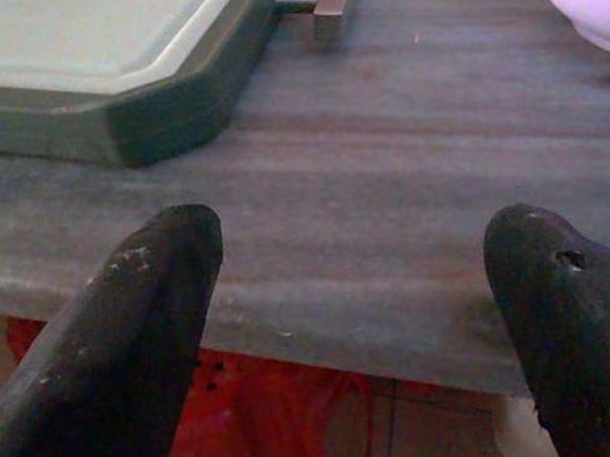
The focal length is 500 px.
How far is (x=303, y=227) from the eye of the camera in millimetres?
129

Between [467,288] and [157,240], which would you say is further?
[467,288]

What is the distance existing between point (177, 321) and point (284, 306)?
38mm

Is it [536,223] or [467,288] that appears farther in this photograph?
[467,288]

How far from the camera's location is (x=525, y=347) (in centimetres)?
8.4

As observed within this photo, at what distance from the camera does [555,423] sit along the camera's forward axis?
7.4 cm

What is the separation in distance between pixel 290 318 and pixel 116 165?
7.4 cm

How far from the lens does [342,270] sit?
119mm

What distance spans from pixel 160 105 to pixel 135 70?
0.053ft

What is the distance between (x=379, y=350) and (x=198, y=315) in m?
0.04

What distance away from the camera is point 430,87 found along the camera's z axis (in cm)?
17.1

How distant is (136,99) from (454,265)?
0.10m

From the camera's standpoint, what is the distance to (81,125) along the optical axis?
5.43 inches

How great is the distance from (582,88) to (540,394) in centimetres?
12.9

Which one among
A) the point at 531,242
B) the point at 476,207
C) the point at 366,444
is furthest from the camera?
the point at 366,444

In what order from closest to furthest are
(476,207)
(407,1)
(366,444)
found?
1. (476,207)
2. (407,1)
3. (366,444)

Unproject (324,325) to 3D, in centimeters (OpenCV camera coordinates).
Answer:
(0.4, 2.1, 11.0)

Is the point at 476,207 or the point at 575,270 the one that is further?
the point at 476,207

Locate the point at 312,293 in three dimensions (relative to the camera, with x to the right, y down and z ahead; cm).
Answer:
(0.2, 1.5, 11.6)

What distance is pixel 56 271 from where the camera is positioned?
0.406 feet

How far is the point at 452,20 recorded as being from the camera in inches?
8.21

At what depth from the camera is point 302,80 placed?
0.589 ft

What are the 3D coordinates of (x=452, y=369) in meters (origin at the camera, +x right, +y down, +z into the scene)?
(0.032, 0.030, 0.107)
